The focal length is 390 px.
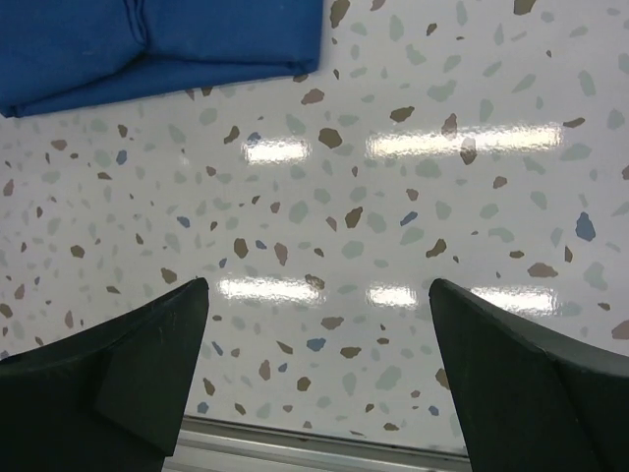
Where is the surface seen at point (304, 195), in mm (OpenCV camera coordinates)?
(-16, -41, 339)

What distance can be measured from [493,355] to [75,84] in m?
0.433

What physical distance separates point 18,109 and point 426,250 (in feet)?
1.443

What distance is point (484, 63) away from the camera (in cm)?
29.1

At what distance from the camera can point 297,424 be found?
0.366m

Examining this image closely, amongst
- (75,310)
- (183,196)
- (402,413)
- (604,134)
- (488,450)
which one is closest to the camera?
(488,450)

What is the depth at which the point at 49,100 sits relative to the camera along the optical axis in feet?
1.276

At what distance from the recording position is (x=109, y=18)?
0.337 meters

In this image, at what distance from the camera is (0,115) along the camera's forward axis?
42.0 centimetres

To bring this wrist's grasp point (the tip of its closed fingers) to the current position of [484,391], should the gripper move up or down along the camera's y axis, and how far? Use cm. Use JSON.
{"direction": "down", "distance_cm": 2.2}

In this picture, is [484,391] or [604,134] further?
[604,134]

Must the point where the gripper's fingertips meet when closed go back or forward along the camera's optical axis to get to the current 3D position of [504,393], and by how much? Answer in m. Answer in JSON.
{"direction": "back", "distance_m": 0.059}

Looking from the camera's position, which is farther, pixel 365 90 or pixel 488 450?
pixel 365 90

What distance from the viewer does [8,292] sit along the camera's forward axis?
44.5 centimetres

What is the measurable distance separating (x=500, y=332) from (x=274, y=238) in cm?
27.4

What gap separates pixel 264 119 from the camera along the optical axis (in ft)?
1.120

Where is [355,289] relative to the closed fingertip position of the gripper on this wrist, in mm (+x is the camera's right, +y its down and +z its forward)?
(30, 23, 187)

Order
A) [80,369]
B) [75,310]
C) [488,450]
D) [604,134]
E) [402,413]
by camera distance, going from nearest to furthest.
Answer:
[80,369] → [488,450] → [604,134] → [402,413] → [75,310]

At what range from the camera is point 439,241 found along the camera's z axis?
314mm

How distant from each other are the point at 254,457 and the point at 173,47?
390 mm

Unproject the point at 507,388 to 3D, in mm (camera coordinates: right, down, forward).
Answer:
(43, 34, 88)

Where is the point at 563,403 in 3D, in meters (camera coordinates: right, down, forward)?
(0.043, 0.029, 0.068)

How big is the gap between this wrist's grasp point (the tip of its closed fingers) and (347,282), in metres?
0.191

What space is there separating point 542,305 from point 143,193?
372 mm

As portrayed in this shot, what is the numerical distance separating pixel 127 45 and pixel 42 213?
0.697ft

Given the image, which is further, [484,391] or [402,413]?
[402,413]

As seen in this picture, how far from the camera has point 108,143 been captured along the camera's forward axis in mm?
387
